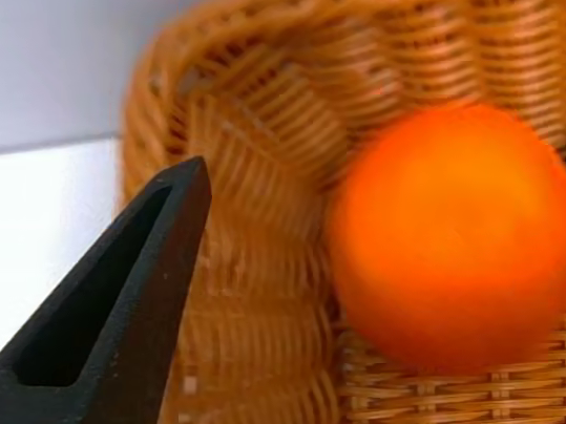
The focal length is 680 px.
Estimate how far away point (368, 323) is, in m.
0.172
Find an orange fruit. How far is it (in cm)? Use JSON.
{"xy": [461, 244], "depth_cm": 16.1}
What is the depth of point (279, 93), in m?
0.199
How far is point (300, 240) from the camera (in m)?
0.223
